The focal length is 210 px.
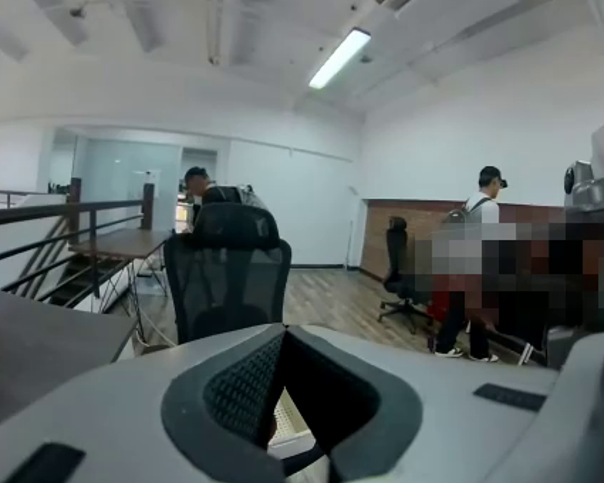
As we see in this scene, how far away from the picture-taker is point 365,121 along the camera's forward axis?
3514 millimetres

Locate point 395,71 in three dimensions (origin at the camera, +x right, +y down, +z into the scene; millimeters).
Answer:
(1330, -2264, 2307)

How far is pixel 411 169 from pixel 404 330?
2.082 metres

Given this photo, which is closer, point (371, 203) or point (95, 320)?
point (95, 320)

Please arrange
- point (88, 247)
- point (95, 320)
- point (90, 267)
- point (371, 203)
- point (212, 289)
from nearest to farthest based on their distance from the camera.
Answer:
point (95, 320), point (212, 289), point (88, 247), point (90, 267), point (371, 203)

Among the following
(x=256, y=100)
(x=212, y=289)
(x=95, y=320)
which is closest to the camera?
(x=95, y=320)

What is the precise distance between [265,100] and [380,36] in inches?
74.84

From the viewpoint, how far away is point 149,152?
10.212ft

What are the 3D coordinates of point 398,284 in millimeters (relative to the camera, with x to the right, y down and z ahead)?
(1016, 466, 2191)

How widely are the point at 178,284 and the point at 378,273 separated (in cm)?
331.4

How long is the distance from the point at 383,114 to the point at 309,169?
157.9 centimetres

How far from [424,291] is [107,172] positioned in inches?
199.60

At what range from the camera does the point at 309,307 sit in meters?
2.427

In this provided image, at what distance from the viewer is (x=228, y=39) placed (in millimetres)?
1968

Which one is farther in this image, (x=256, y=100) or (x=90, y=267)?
(x=256, y=100)

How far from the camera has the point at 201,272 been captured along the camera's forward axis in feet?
2.485

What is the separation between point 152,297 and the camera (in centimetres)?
201.5

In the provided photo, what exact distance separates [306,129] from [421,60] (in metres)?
1.970

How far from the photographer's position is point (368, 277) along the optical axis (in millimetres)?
3669

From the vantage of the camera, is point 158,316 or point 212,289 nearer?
point 212,289

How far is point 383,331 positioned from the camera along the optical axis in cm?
208.2

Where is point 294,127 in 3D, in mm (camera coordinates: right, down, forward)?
(-94, -1844, 3178)

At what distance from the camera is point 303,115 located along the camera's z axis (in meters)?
3.184
